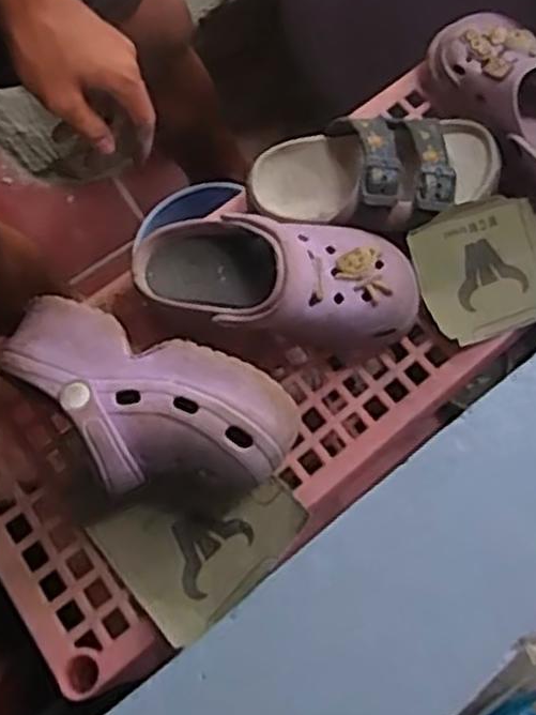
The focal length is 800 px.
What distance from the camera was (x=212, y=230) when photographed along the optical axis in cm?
57.0

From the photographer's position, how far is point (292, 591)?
405mm

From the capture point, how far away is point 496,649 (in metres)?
0.40

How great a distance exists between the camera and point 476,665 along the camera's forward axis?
39.4 cm

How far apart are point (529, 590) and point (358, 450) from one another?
183mm

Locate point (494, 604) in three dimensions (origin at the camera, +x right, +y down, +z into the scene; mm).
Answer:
(107, 111, 400)

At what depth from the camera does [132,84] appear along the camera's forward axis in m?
0.54

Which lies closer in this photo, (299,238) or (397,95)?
(299,238)

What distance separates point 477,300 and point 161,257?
231 mm

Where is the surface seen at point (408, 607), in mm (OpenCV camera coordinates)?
(67, 112, 401)

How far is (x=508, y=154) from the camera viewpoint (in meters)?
0.59

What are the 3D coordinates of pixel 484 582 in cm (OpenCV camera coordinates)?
(10.3, 10.2, 40.2)

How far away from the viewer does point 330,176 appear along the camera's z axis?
603 millimetres

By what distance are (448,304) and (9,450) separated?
0.32 metres

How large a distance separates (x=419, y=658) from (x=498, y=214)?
322mm

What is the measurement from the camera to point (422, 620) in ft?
1.31

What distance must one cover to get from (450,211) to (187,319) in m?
0.21

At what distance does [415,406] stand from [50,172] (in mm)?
851

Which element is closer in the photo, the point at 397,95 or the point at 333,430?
the point at 333,430

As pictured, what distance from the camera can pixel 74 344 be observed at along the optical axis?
0.52 m
